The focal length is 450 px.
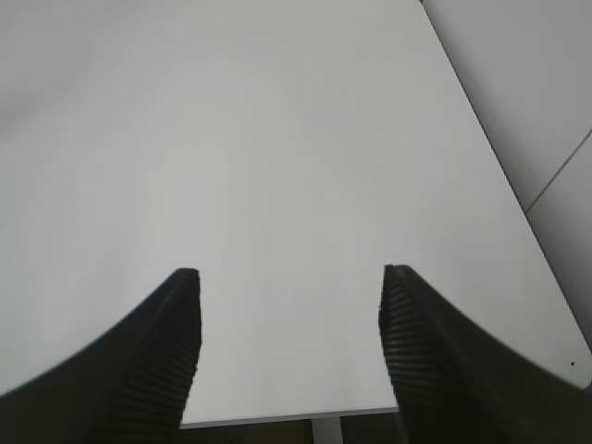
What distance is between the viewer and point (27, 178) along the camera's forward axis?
42.8 centimetres

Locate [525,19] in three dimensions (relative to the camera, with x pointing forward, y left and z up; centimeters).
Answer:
(40.7, -20.2, 16.4)

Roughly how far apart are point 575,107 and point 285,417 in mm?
325

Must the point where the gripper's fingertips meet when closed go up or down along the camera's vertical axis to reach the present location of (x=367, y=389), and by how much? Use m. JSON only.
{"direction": "down", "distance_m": 0.113}

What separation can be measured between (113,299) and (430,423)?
1.078 feet

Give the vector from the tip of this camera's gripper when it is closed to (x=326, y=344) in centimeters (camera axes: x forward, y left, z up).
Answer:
(23.6, -2.3, -8.5)

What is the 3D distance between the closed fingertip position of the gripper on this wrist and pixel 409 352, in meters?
0.03

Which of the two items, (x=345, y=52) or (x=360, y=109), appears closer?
(x=360, y=109)

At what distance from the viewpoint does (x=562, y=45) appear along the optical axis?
1.197ft

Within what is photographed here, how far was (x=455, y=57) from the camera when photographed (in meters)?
0.56

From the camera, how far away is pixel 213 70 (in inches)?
21.36

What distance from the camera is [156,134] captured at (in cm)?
47.4

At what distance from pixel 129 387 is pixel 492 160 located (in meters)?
0.48

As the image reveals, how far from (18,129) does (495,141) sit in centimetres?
50.0

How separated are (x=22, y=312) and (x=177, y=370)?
0.32 metres

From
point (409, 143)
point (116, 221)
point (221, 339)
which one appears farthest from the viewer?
point (409, 143)

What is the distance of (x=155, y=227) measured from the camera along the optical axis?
1.337 feet

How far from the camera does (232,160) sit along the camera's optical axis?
0.46 metres

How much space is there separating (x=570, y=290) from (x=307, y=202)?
0.811 feet

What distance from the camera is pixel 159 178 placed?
440 millimetres

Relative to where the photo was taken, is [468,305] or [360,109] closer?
[468,305]

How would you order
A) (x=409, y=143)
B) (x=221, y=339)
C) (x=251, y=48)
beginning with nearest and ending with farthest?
(x=221, y=339)
(x=409, y=143)
(x=251, y=48)

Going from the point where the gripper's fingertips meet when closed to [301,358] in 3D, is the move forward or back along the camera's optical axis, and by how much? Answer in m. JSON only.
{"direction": "forward", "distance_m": 0.228}

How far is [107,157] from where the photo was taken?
1.477ft

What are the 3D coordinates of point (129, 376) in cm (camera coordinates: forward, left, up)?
(7.3, 2.7, -2.7)

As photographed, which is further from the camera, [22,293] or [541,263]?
[541,263]

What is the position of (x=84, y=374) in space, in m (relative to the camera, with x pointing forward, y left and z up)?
(0.073, 0.034, -0.027)
